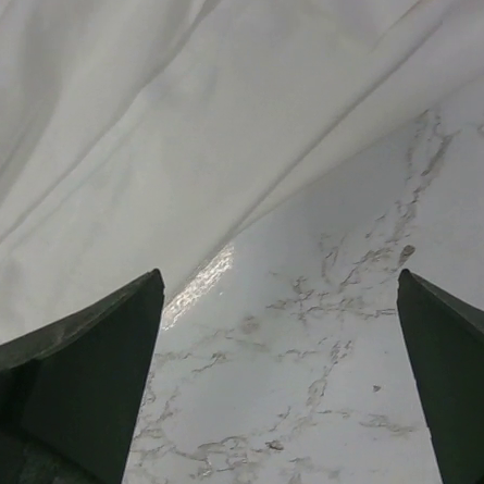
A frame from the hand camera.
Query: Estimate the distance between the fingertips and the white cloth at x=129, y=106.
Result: About 14.2cm straight-line.
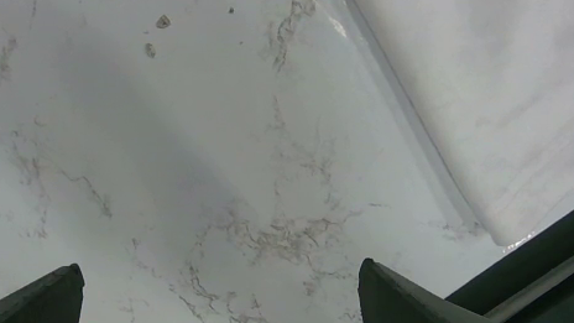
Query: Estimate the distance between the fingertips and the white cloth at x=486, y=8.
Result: About 15.6cm straight-line.
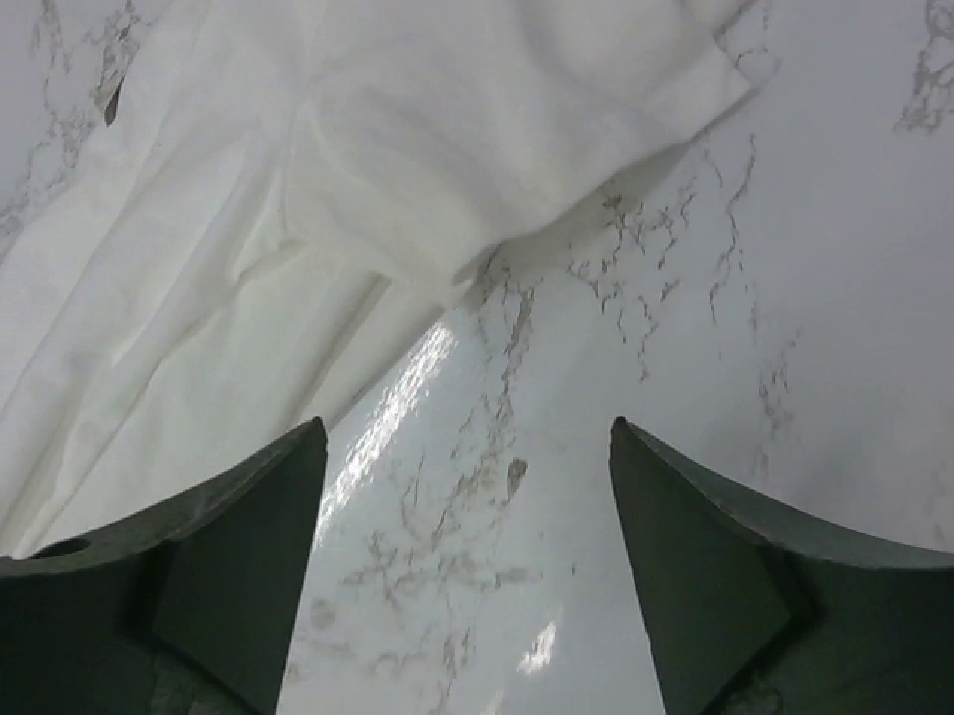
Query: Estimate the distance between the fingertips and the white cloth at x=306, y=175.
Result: About 15.1cm straight-line.
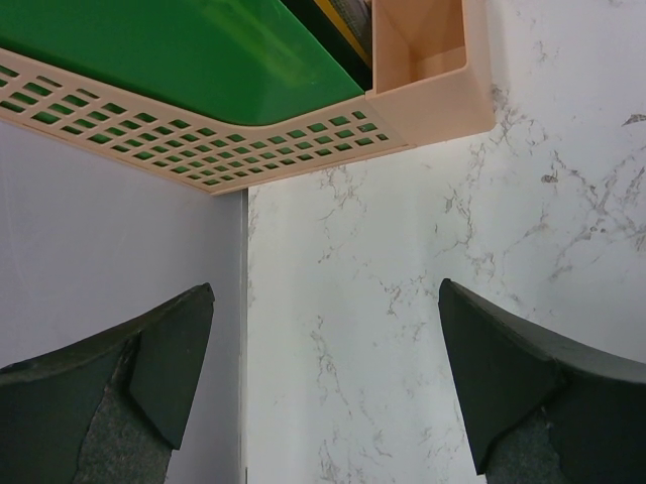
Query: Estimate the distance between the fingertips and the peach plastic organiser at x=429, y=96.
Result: About 18.0cm straight-line.
